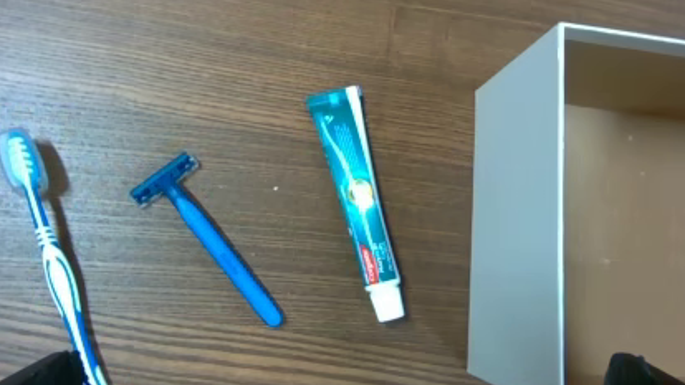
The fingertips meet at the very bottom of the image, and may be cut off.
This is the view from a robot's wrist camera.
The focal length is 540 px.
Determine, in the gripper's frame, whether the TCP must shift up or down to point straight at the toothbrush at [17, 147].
For pointing at the toothbrush at [17, 147], the required vertical shift in gripper coordinates is down.
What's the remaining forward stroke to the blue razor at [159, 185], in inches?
Roughly 8.1 inches.
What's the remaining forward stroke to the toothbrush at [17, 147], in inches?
Roughly 7.7 inches.
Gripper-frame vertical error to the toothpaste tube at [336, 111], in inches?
The TCP, moving up or down in gripper coordinates to center on the toothpaste tube at [336, 111], needs to go 1.2 inches down.
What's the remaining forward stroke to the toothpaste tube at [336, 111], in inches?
Roughly 9.8 inches.
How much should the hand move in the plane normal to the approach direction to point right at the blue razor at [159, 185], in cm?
To center the blue razor at [159, 185] on the tool axis, the gripper moves 10.7 centimeters to the left and 6.1 centimeters down.
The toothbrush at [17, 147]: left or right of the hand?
Left, I think.
